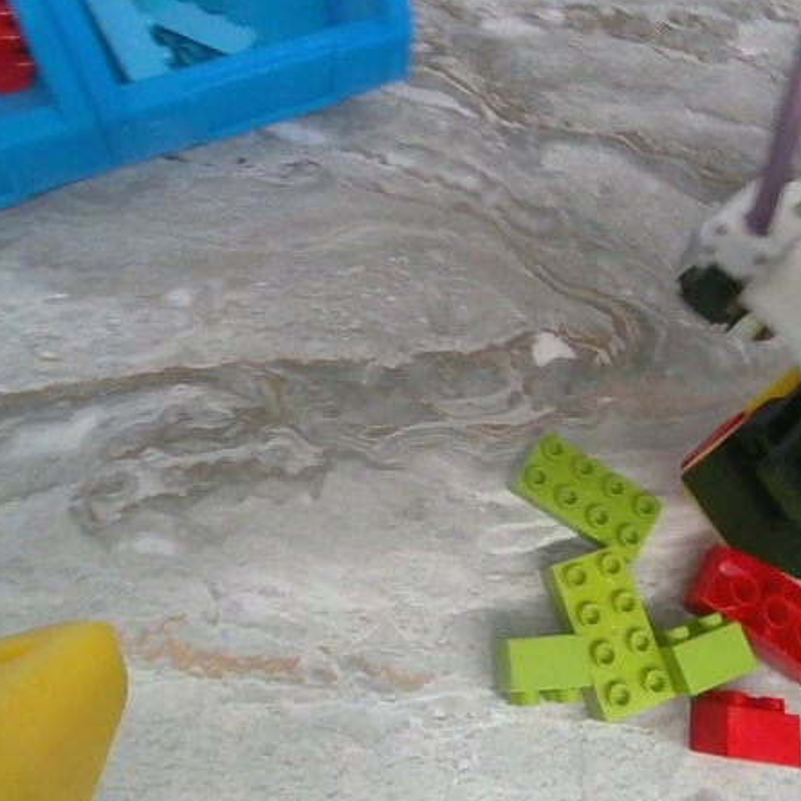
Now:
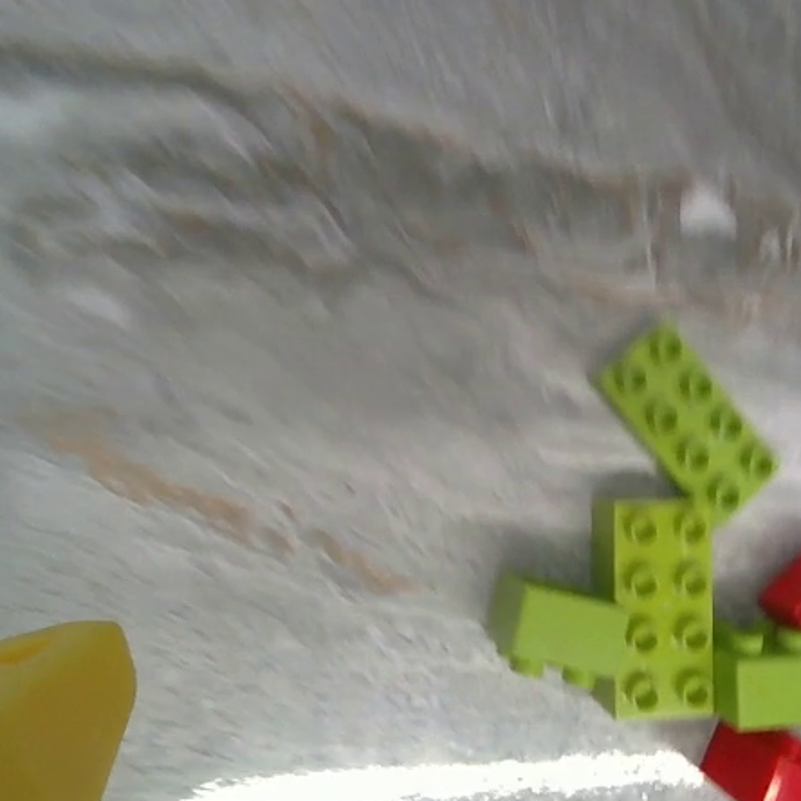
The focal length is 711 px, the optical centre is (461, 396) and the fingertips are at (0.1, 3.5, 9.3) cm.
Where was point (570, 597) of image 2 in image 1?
[540, 638]
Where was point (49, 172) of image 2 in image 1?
[98, 466]
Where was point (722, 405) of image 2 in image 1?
[606, 474]
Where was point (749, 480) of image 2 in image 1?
[643, 521]
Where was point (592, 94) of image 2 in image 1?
[448, 299]
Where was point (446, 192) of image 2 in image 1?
[370, 395]
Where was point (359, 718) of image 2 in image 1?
[424, 791]
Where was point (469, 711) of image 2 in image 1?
[504, 759]
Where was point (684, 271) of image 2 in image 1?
[549, 394]
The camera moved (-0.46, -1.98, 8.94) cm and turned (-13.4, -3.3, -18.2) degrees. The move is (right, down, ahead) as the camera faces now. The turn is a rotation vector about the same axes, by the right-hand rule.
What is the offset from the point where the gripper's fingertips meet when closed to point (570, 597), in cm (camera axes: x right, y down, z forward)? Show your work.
In image 1: (540, 638)
Lens distortion: small
Without the rotation = (540, 638) rotated by (13.4, 3.3, 18.2) degrees = (525, 484)
Shift in y = 484 - 597 = -113 px
Pixels from centre = 484 - 396 = 88 px
Depth = (focal length * move down - pixels from centre * move ahead) / shift = (711 * (-1.98) - 88 * 8.94) / (-113) = (-1407.78 - 786.72) / (-113) = -2194.5 / (-113) = 19.4 cm
Right of the camera = (x - centre x) * depth / focal length = (570 - 461) * 19.4 / 711 = 3.0 cm
Down from the camera = (y - centre y) * depth / focal length = (597 - 396) * 19.4 / 711 = 5.5 cm
Offset = (right, down, depth) - fingertips = (3.0, 5.5, 19.4) - (0.1, 3.5, 9.3) = (2.9, 2.0, 10.1) cm
Between the fingers? no
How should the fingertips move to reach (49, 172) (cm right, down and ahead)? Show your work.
In image 1: (98, 466)
Lens distortion: small
Without the rotation = (98, 466) rotated by (13.4, 3.3, 18.2) degrees = (163, 191)
Shift in x = 163 - 49 = 114 px
Pixels from centre = 163 - 461 = -298 px
Depth = (focal length * move right - pixels from centre * move ahead) / shift = (711 * (-0.46) - (-298) * 8.94) / 114 = (-327.06 - (-2664.12)) / 114 = 2337.06 / 114 = 20.5 cm
Right of the camera ~ -12.1 cm
Down from the camera ~ -6.5 cm
Offset = (right, down, depth) - fingertips = (-12.1, -6.5, 20.5) - (0.1, 3.5, 9.3) = (-12.2, -10.0, 11.2) cm
Between the fingers? no
